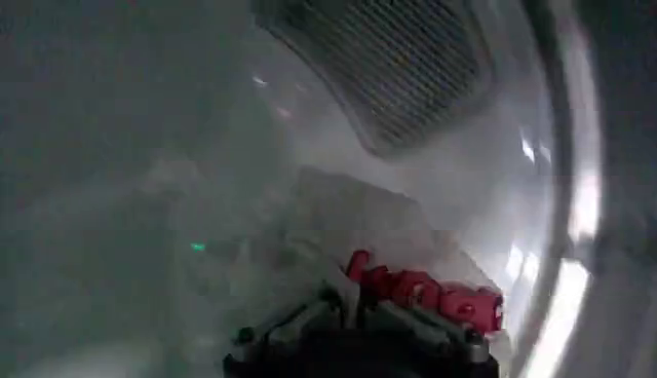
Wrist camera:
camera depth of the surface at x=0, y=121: 17 centimetres
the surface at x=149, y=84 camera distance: 19 centimetres
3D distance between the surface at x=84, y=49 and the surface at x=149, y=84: 3 centimetres
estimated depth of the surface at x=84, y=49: 18 centimetres
